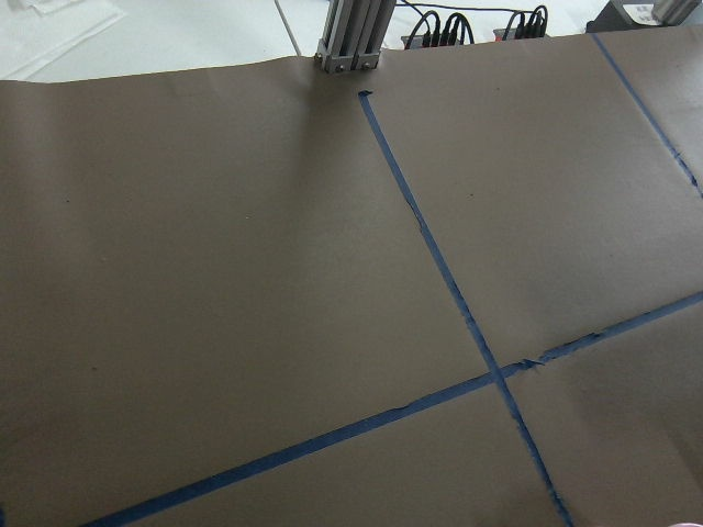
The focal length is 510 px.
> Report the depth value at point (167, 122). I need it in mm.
506 mm
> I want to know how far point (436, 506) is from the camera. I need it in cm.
40.9 cm
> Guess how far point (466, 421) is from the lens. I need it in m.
0.445 m
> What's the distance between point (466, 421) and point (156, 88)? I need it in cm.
44.2 cm
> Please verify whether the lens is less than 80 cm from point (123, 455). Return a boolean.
true
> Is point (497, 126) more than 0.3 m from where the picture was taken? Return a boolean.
true
